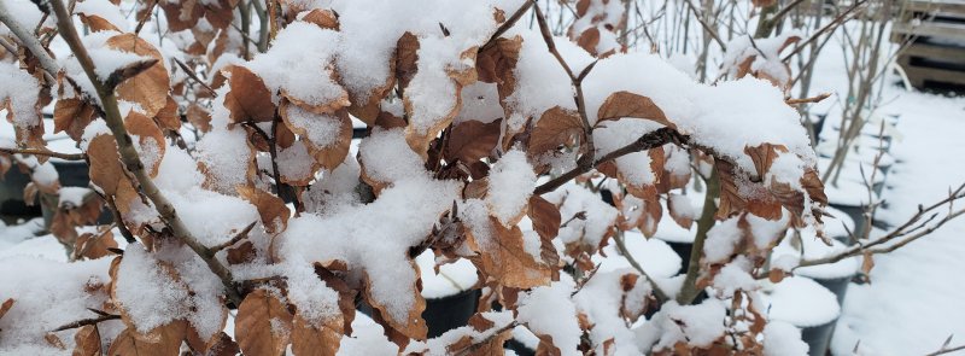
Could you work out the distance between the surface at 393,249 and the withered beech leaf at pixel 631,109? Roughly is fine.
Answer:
About 22 centimeters.
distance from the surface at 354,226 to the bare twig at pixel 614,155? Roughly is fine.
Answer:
About 23 centimeters.
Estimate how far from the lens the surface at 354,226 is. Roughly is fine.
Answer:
About 74 centimeters.
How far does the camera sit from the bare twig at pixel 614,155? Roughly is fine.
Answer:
About 72 centimeters.
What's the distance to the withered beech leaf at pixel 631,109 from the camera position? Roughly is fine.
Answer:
About 67 centimeters.
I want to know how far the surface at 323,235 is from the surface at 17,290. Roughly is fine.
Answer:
About 27 centimeters.
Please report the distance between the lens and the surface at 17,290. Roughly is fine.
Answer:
About 73 centimeters.
